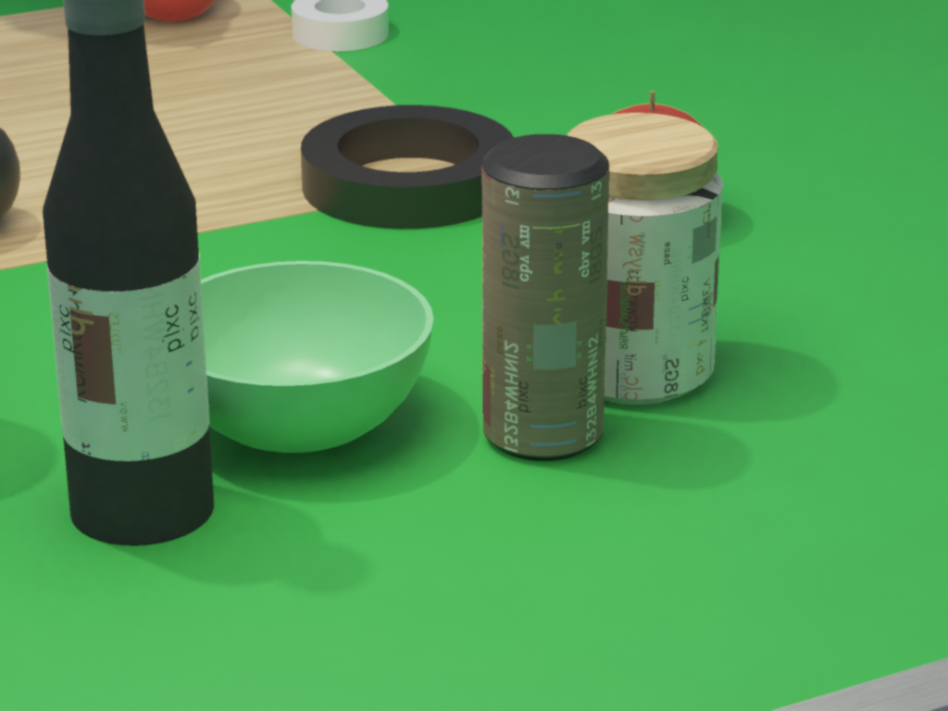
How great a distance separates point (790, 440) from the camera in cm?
107.5

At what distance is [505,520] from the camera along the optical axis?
1.015m

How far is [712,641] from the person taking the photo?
93.6 cm

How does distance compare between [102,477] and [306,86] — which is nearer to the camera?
[102,477]

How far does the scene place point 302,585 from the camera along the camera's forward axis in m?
0.971

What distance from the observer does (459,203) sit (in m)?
1.275

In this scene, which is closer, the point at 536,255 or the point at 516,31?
the point at 536,255

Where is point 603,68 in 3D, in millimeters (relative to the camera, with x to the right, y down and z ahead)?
(78, -174, 1485)

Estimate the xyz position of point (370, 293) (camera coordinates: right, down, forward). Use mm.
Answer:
(-47, -28, 1112)

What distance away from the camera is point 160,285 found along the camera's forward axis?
95.0 cm

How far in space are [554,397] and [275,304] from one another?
15.4cm

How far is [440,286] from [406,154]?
164mm

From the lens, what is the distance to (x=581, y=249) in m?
1.013

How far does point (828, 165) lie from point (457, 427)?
1.178ft

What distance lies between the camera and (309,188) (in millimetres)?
1298

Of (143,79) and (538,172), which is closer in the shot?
(143,79)

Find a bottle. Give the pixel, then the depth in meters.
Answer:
(125, 296), 0.947 meters

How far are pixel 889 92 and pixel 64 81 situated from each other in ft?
1.610
